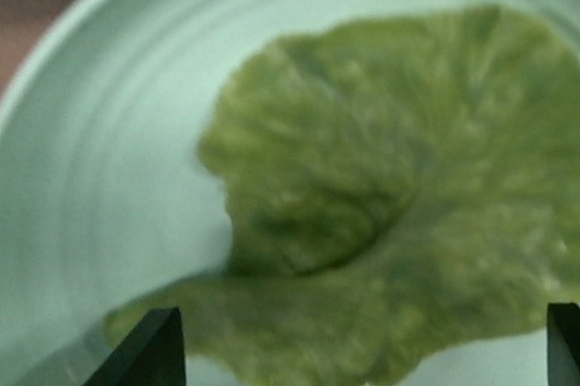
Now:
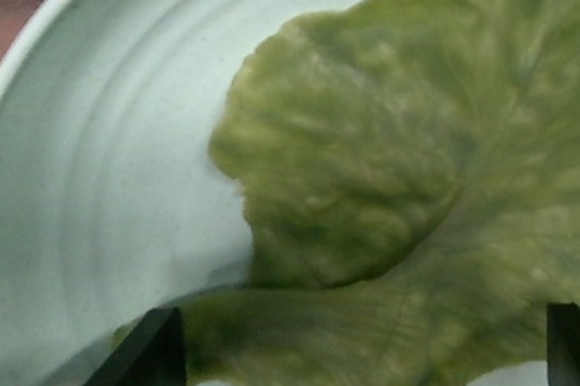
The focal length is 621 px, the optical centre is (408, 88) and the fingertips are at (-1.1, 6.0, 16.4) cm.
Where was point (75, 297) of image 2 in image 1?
[73, 279]
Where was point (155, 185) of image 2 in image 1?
[147, 180]
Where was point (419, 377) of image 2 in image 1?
[378, 352]
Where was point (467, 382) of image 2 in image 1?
[421, 358]
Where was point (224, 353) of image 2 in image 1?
[208, 333]
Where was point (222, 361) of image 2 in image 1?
[206, 340]
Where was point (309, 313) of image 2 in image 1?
[283, 297]
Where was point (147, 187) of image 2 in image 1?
[140, 181]
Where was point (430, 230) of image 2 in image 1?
[390, 224]
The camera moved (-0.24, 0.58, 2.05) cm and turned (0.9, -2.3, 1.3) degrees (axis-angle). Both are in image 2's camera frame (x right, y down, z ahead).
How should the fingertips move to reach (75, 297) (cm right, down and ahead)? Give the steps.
In image 1: (73, 279)
Lens distortion: small
Without the rotation = (73, 279) rotated by (-0.9, 2.3, -1.3) degrees = (107, 293)
Shift in x = 107 - 75 = 32 px
Pixels from centre = 107 - 408 = -301 px
Depth = (focal length · move right - pixels from centre · move ahead) / shift = (621 · (-0.24) - (-301) · 2.05) / 32 = (-149.04 - (-617.05)) / 32 = 468.01 / 32 = 14.6 cm
Right of the camera = (x - centre x) · depth / focal length = (75 - 408) · 14.6 / 621 = -7.8 cm
Down from the camera = (y - centre y) · depth / focal length = (297 - 88) · 14.6 / 621 = 4.9 cm
Offset = (right, down, depth) - fingertips = (-7.8, 4.9, 14.6) - (-1.1, 6.0, 16.4) = (-6.7, -1.1, -1.8) cm
Is that point where the fingertips would close? no
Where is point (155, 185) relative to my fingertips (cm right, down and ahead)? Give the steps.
In image 1: (147, 180)
Lens distortion: small
Without the rotation = (147, 180) rotated by (-0.9, 2.3, -1.3) degrees = (177, 194)
Shift in x = 177 - 155 = 22 px
Pixels from centre = 177 - 408 = -231 px
Depth = (focal length · move right - pixels from centre · move ahead) / shift = (621 · (-0.24) - (-231) · 2.05) / 22 = (-149.04 - (-473.55)) / 22 = 324.51 / 22 = 14.8 cm
Right of the camera = (x - centre x) · depth / focal length = (155 - 408) · 14.8 / 621 = -6.0 cm
Down from the camera = (y - centre y) · depth / focal length = (185 - 88) · 14.8 / 621 = 2.3 cm
Offset = (right, down, depth) - fingertips = (-6.0, 2.3, 14.8) - (-1.1, 6.0, 16.4) = (-4.9, -3.7, -1.6) cm
Is that point where the fingertips would close? no
